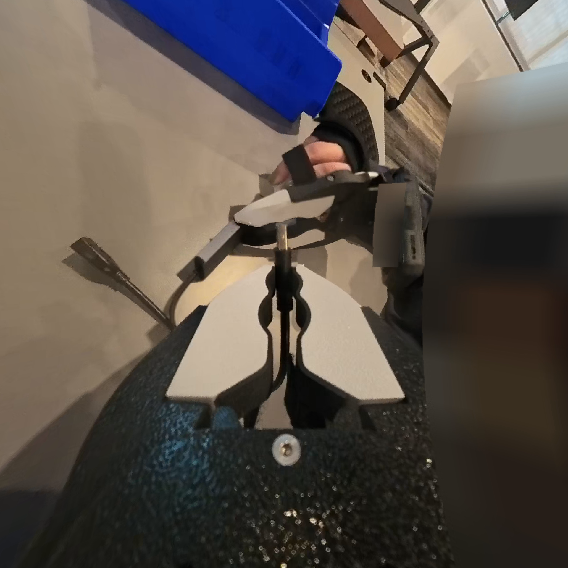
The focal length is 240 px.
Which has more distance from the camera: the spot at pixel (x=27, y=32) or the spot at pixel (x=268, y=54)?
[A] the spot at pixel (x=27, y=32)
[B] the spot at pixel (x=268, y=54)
B
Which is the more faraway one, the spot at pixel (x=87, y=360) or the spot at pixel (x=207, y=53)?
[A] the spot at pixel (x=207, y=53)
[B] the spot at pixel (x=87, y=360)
A
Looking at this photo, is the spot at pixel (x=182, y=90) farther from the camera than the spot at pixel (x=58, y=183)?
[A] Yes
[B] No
A
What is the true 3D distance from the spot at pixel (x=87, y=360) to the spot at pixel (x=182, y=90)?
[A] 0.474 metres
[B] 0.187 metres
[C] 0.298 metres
C
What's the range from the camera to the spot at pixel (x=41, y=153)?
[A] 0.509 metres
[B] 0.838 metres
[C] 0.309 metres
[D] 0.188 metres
D
